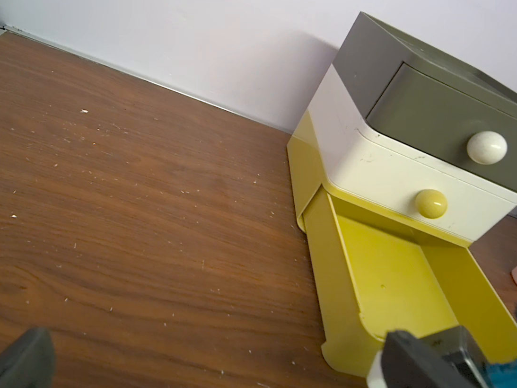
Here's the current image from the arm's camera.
Q1. From the jaws, how far left or right is the white knob?
A1. right 9.3in

Q2. What's the z-distance of the white knob from the camera?
A2. 11.3in

